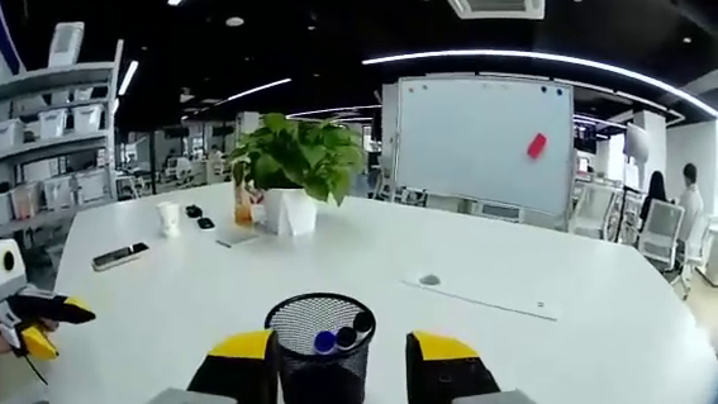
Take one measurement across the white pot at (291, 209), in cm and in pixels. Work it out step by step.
Physical span ≈ 14.3 cm
Edge pixels: (265, 212), (315, 212)
Span in pixels = 315 − 265 = 50 px
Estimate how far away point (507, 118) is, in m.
0.945
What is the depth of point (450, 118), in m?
1.127
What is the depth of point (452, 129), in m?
1.130
